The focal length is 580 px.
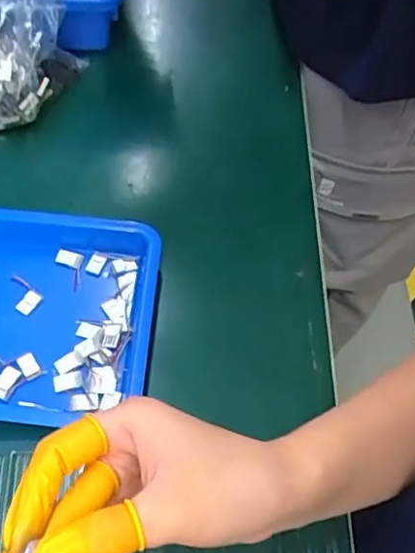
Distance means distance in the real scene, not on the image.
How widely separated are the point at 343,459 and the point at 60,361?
0.699 feet

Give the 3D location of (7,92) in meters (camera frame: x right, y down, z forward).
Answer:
(-0.181, -0.164, 0.528)

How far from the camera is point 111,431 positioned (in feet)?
0.777

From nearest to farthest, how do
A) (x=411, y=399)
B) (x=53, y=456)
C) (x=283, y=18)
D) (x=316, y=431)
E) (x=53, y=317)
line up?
(x=53, y=456)
(x=316, y=431)
(x=411, y=399)
(x=53, y=317)
(x=283, y=18)

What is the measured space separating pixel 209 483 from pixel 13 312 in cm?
25.0

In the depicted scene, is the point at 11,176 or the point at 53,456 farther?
the point at 11,176

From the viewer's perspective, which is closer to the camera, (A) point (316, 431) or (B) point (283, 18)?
(A) point (316, 431)

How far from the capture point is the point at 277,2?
64.8cm

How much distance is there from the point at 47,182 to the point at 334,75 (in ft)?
0.945

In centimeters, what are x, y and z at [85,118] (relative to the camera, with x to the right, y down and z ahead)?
(-13.2, -16.5, 63.0)

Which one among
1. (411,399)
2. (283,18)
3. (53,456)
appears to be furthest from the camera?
(283,18)

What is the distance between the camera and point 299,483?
25.1 centimetres

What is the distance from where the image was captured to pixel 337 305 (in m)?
0.867

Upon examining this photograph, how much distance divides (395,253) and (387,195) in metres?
0.121

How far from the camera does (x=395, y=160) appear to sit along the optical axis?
0.630 metres

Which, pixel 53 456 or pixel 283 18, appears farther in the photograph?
pixel 283 18

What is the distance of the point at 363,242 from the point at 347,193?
0.088 metres

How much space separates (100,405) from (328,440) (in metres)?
0.169

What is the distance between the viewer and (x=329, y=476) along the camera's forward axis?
0.264 metres

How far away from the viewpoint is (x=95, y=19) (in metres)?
0.598

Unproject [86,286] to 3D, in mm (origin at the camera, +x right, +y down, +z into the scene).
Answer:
(-95, 9, 447)

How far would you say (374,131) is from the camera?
0.601 m

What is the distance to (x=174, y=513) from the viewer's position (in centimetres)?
22.2
